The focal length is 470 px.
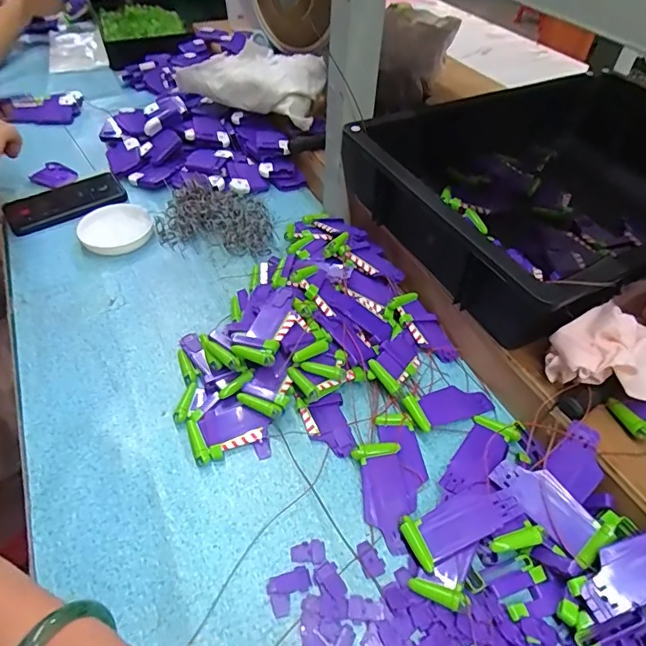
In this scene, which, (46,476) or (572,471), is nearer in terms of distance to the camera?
(572,471)

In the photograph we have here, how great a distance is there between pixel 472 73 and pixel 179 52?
0.571m

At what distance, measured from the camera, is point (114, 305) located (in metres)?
0.544

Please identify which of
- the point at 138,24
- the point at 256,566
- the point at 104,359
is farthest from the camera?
the point at 138,24

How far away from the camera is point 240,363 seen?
45.6cm

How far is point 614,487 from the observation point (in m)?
0.366

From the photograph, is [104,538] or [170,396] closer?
[104,538]

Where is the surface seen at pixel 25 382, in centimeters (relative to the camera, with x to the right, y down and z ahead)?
(-30.2, 6.1, 47.6)

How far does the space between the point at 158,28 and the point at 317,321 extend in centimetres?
102.4

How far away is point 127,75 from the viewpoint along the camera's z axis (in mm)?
943

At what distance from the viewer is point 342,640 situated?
332 mm

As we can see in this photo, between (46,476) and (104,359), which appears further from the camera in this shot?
(104,359)

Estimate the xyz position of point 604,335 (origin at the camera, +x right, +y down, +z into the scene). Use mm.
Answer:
(227, 10, 379)

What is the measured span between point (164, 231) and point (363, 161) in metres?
0.287

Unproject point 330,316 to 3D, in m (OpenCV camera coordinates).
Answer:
(0.008, -0.007, 0.480)

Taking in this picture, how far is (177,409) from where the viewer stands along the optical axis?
0.443 meters

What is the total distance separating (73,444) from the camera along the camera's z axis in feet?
1.389

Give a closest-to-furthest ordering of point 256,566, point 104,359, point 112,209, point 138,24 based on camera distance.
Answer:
point 256,566 → point 104,359 → point 112,209 → point 138,24

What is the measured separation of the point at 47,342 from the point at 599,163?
2.467 feet

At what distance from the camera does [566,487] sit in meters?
0.366

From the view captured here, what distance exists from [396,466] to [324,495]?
0.068 metres

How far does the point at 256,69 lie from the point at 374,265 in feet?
1.229

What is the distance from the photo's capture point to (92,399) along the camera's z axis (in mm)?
460
